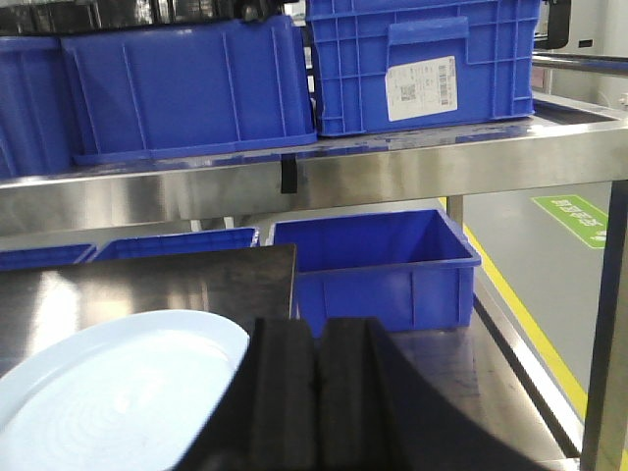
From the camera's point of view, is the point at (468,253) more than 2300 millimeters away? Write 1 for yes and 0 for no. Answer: 0
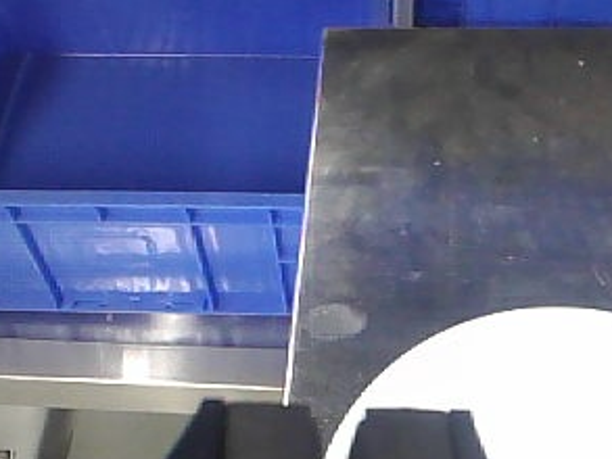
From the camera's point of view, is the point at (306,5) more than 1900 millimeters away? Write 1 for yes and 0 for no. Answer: 0
